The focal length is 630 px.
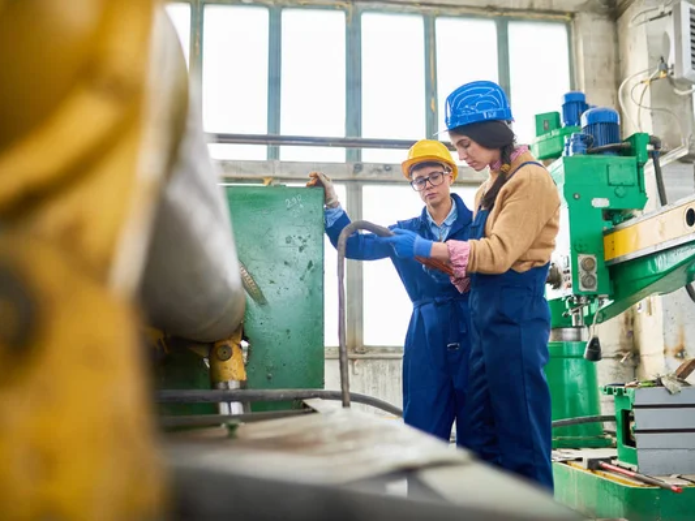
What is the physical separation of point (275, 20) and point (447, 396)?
4.14 meters

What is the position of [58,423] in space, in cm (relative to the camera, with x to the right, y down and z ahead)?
(-13, 8, 29)

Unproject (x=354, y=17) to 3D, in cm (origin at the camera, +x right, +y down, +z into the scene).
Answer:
(6, -213, 552)

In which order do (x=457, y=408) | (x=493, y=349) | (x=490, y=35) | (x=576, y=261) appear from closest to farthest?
(x=493, y=349) → (x=457, y=408) → (x=576, y=261) → (x=490, y=35)

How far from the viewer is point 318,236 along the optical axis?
1.73 meters

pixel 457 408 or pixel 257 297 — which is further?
pixel 457 408

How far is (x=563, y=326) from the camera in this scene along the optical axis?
3.22m

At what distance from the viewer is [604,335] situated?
532cm

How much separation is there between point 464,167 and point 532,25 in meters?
1.55

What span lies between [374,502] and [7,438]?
23cm

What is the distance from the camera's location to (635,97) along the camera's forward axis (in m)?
5.54

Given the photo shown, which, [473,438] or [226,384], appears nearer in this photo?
[226,384]

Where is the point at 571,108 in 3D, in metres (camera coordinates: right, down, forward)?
(1.21, -0.82, 3.40)

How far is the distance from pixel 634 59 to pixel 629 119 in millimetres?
538

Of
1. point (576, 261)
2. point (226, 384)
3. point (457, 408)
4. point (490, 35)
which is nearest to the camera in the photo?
point (226, 384)

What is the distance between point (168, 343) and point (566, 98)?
2.73m

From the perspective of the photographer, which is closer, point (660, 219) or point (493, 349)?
point (493, 349)

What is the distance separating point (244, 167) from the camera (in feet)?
17.2

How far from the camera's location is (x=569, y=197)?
2899mm

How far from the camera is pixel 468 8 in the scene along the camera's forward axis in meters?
5.67

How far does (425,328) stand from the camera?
2433 millimetres

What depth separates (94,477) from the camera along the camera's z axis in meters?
0.29

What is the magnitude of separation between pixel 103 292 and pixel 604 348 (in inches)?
217
